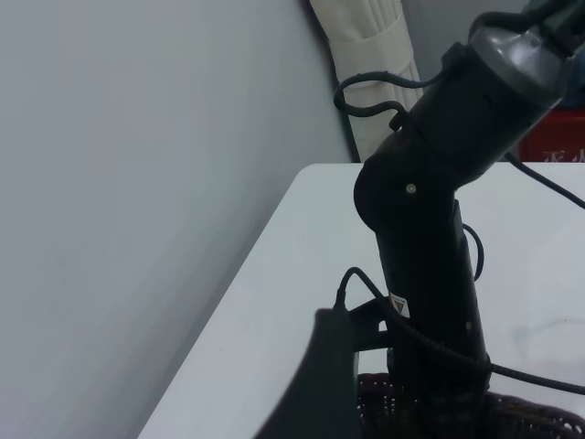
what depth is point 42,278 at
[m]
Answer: Around 0.658 meters.
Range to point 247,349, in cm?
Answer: Close to 73.9 centimeters.
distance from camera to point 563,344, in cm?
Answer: 60.0 centimeters or so.
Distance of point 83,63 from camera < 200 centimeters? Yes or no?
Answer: Yes
